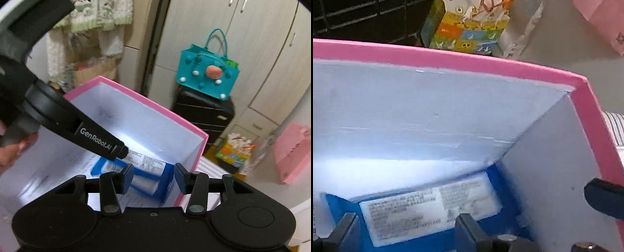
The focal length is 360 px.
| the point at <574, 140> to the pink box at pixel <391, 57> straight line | 0.12 metres |
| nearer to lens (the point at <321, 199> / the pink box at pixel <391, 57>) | the pink box at pixel <391, 57> |
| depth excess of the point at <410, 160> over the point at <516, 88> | 0.05 metres |
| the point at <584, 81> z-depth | 0.21 metres |
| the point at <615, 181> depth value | 0.19 metres |
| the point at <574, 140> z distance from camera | 0.22 metres |
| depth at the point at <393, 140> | 0.22 metres |
